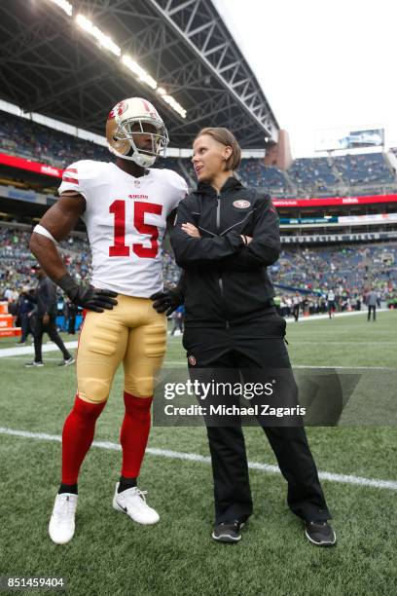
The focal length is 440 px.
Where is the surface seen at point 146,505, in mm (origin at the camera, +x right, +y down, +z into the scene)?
(-261, 1042, 2221)

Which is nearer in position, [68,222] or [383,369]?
[68,222]

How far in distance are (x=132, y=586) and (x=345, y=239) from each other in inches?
1956

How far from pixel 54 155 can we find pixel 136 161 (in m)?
35.6

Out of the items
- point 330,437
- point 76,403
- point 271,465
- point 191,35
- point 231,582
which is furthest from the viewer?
point 191,35

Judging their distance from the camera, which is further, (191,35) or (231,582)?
(191,35)

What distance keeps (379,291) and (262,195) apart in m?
39.9

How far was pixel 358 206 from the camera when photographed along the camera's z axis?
49.0 m

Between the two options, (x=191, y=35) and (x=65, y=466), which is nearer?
(x=65, y=466)

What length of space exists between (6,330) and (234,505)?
36.2 feet

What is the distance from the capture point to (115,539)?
1981 millimetres

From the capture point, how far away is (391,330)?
1277cm

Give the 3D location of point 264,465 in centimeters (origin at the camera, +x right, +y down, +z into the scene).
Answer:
(42, 107, 283)

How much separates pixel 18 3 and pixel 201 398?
23.9 meters

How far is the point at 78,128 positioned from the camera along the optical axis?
36875mm

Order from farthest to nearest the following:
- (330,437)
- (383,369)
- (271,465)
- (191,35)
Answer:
(191,35), (383,369), (330,437), (271,465)

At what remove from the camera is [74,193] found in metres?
2.15

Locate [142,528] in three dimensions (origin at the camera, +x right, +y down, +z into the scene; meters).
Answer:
(-0.26, 1.09, 2.09)

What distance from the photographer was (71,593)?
159 centimetres

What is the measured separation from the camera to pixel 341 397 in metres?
3.21

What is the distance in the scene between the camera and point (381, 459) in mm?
2885

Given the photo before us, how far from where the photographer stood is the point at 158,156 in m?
2.35

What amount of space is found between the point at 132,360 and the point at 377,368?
5.01 metres
